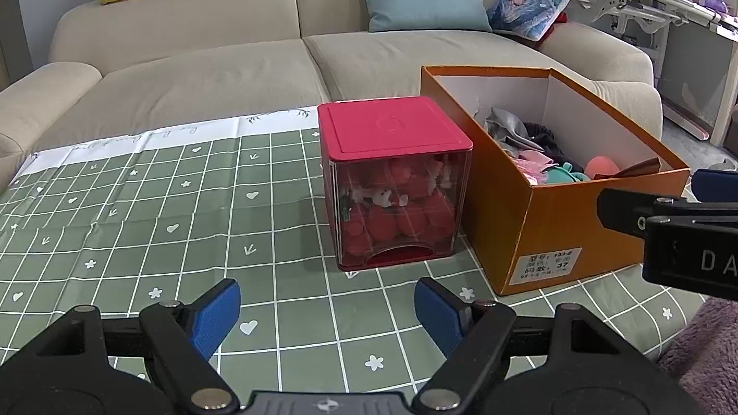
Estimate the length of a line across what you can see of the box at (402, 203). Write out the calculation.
Physical span ≈ 15.2 cm
Endpoints: (391, 98), (408, 261)
Apparent span = √((408 - 391)² + (261 - 98)²) = 164 px
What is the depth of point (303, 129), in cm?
59.0
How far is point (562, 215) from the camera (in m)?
0.252
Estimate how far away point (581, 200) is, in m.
0.245
